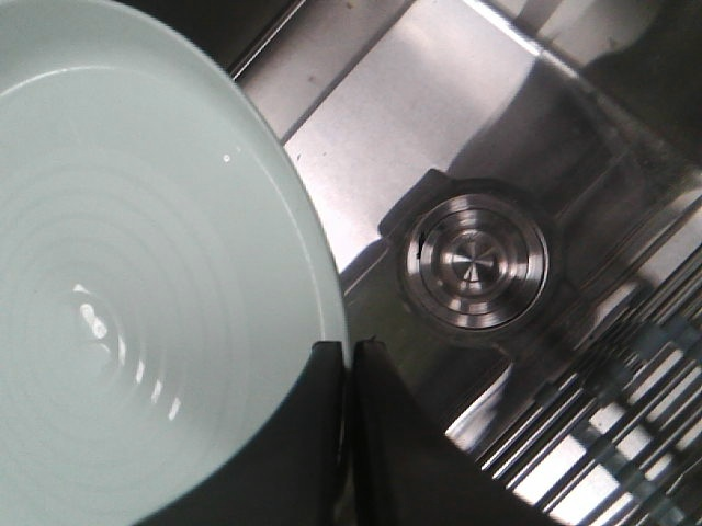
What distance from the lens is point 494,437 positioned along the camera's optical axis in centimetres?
41.8

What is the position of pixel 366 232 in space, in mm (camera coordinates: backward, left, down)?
(-453, -13, -12)

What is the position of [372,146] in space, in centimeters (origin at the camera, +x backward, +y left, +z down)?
(-45.3, -1.7, -8.5)

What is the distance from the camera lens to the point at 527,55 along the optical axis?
1.471 feet

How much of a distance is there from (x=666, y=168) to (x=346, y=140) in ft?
0.838

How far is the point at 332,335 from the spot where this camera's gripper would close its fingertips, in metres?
0.014

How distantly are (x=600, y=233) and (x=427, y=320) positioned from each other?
15.4 centimetres

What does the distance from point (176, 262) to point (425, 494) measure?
0.106 metres

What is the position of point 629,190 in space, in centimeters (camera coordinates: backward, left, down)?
(-43.3, -22.1, -4.6)

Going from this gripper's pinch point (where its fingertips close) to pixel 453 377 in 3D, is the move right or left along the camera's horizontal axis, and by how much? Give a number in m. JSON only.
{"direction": "right", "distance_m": 0.082}

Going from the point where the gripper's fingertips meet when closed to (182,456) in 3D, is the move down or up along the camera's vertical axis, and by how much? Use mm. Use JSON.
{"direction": "down", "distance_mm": 27}

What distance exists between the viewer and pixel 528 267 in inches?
17.08

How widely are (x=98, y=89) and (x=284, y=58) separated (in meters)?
0.317

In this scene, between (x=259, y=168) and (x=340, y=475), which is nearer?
(x=340, y=475)

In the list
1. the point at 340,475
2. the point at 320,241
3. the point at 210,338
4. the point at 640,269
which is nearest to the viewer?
the point at 340,475

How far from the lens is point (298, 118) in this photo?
453 millimetres

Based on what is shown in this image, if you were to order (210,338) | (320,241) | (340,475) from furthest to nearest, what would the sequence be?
(210,338), (320,241), (340,475)

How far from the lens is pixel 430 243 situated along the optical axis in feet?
1.471

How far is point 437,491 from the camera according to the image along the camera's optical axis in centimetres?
6.4

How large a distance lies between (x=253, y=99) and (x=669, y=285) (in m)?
0.353

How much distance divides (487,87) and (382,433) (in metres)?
0.419

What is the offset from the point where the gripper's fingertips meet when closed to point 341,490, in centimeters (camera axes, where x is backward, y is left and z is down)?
(-0.8, 0.3, 2.8)

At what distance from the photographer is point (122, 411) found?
154 mm

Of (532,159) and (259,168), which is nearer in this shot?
(259,168)

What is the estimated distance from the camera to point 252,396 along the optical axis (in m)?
0.141

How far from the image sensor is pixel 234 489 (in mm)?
64

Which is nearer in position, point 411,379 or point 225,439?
point 225,439
